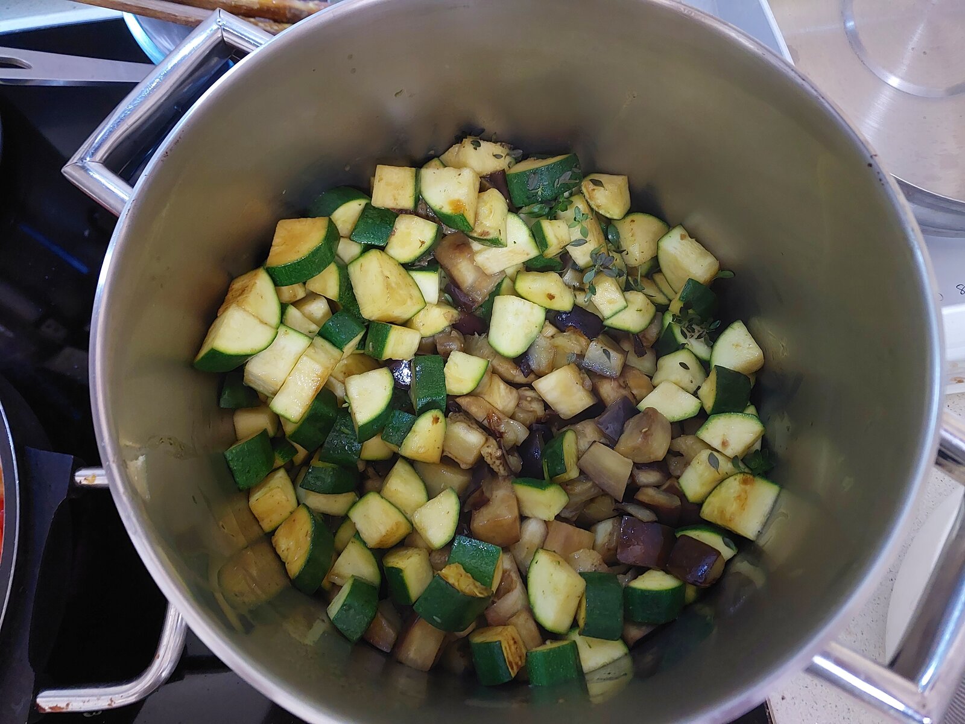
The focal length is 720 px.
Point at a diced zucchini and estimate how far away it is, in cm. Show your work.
Pixel: (304, 548)
Edges: (298, 506), (312, 593)
Size in pixels = √((312 − 298)² + (593 − 506)²) = 88 px
Physical size ≈ 3.3 cm
Depth = focal length × physical size ÷ size in pixels = 720 × 3.3 ÷ 88 = 27.0 cm
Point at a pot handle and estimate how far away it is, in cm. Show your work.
Pixel: (157, 106)
Edges: (80, 189), (239, 19)
Size in pixels = √((239 − 80)² + (189 − 19)²) = 233 px
Physical size ≈ 8.0 cm
Depth = focal length × physical size ÷ size in pixels = 720 × 8.0 ÷ 233 = 24.7 cm
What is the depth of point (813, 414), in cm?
27.9
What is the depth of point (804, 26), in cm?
32.9
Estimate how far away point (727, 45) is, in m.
0.246
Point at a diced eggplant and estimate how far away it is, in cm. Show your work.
Pixel: (465, 268)
Edges: (442, 239), (487, 297)
Size in pixels = √((487 − 442)² + (297 − 239)²) = 73 px
Physical size ≈ 3.1 cm
Depth = focal length × physical size ÷ size in pixels = 720 × 3.1 ÷ 73 = 30.6 cm
